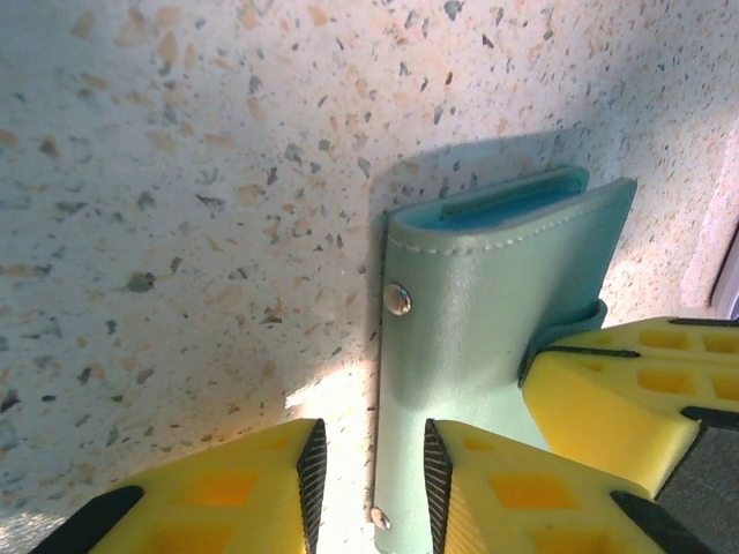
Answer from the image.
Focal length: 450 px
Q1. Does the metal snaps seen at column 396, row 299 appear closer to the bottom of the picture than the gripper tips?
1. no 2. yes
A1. 1

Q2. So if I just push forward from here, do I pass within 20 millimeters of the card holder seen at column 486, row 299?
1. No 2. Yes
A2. 1

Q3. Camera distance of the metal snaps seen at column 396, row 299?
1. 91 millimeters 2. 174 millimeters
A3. 1

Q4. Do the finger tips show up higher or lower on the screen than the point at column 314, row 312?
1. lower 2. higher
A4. 1

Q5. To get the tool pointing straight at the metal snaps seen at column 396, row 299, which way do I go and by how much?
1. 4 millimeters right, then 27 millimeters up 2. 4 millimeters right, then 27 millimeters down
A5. 1

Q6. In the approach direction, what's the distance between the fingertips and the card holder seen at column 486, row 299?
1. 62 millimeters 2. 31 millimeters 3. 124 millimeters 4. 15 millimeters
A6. 4

